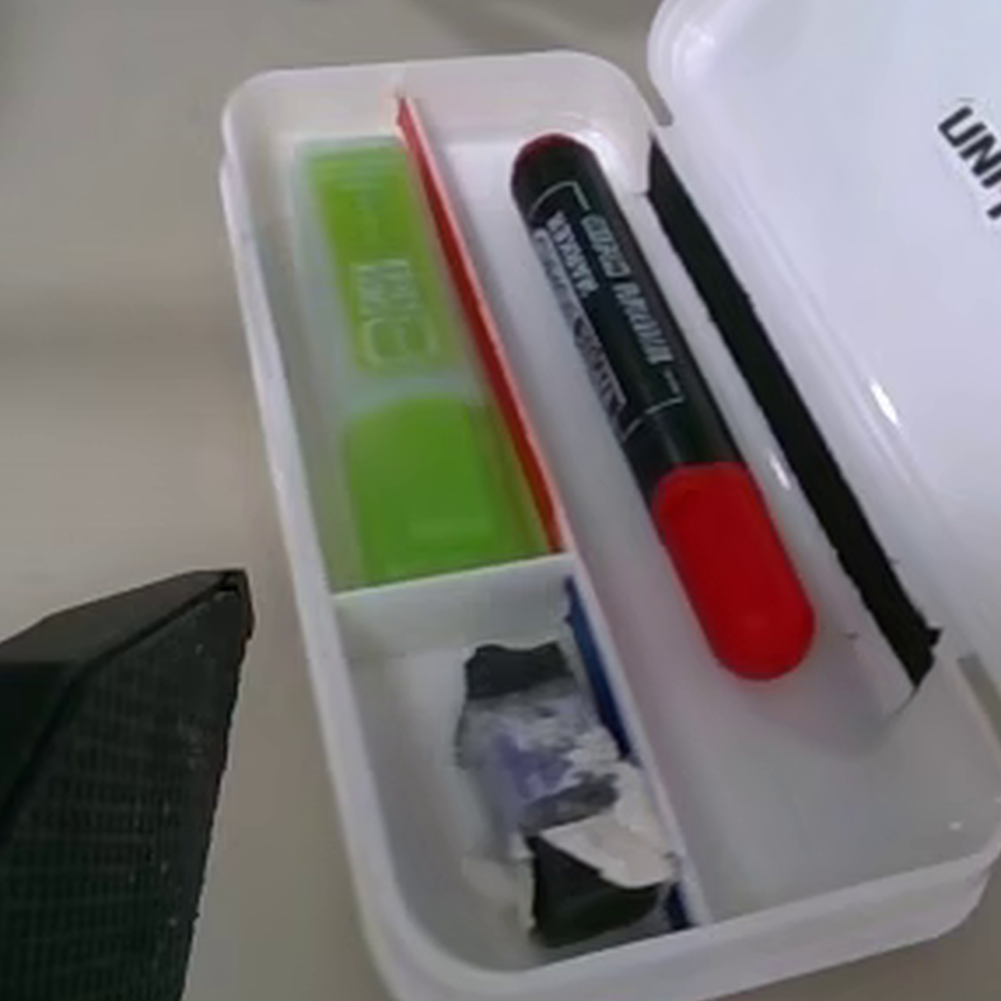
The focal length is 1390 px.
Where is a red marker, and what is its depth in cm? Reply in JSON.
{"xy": [705, 498], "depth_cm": 22.1}
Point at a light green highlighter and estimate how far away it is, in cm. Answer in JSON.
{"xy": [432, 474], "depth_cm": 22.3}
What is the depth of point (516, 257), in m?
0.283
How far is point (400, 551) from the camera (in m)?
0.214
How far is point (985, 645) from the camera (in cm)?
20.6
